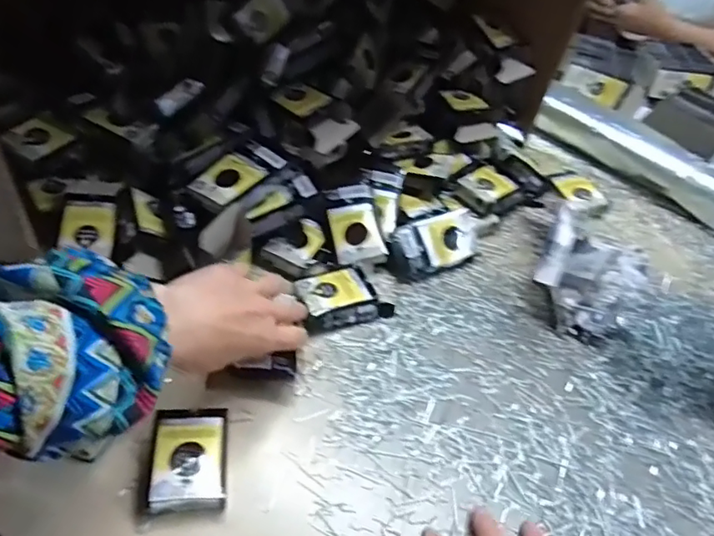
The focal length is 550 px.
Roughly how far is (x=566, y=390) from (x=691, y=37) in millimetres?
864

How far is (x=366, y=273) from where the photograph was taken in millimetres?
563

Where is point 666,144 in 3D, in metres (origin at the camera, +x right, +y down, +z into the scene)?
(0.421, -0.168, 0.749)

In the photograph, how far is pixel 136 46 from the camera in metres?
0.63

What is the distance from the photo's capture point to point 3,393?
24.6 cm

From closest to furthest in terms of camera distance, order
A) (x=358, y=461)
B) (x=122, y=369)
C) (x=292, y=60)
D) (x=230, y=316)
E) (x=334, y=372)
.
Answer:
1. (x=122, y=369)
2. (x=230, y=316)
3. (x=358, y=461)
4. (x=334, y=372)
5. (x=292, y=60)

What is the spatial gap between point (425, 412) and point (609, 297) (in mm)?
230

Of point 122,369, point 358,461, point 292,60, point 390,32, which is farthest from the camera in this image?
point 390,32

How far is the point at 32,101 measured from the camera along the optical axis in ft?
2.14

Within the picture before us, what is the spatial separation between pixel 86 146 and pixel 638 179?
705 mm

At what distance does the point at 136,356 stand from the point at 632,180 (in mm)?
722

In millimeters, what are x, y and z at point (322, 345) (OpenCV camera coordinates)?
(-32, 71, 510)

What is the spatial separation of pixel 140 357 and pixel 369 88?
47.3 cm

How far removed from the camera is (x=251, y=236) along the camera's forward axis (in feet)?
1.70

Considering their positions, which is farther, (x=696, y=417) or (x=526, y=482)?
(x=696, y=417)

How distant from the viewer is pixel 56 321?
280mm

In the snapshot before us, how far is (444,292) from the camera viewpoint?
575mm

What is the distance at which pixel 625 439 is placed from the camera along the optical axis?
18.78 inches

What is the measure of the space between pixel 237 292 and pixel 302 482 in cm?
15.2

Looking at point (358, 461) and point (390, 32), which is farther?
point (390, 32)

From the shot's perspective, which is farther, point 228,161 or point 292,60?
point 292,60

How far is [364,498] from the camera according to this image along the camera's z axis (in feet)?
1.37

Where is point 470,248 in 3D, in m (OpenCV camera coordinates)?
(0.126, -0.022, 0.614)
